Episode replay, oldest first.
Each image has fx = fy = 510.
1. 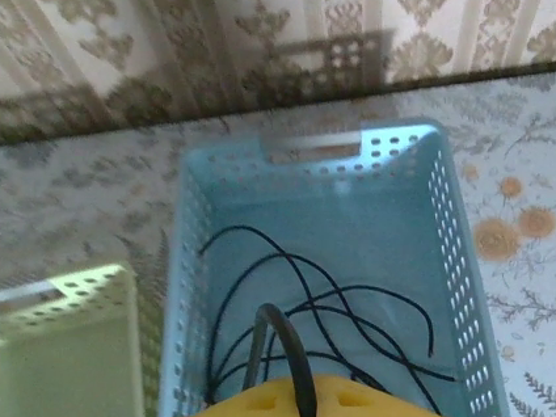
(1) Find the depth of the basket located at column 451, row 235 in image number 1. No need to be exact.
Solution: about 15 in
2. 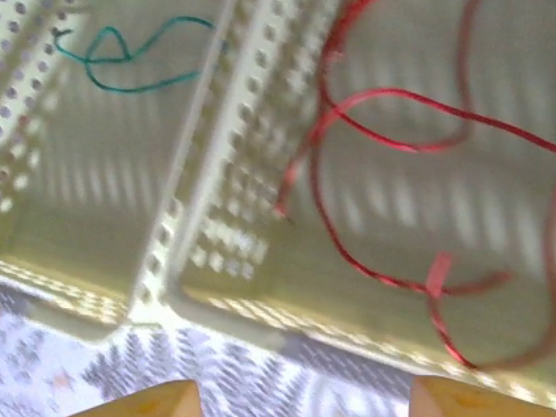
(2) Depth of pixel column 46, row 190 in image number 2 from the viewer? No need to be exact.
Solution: about 15 in
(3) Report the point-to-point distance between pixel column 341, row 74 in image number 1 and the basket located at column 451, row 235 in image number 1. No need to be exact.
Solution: about 8 in
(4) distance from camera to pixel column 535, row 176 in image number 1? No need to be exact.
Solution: about 18 in
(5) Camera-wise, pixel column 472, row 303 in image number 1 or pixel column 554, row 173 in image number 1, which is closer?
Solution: pixel column 472, row 303 in image number 1
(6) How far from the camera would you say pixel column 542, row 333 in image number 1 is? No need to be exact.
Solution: about 15 in
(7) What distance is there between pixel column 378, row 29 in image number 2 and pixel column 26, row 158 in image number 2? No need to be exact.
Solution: about 11 in
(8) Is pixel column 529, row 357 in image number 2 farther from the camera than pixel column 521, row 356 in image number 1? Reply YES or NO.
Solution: NO
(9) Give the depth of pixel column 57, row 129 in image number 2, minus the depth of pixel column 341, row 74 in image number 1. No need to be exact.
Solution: -4 in
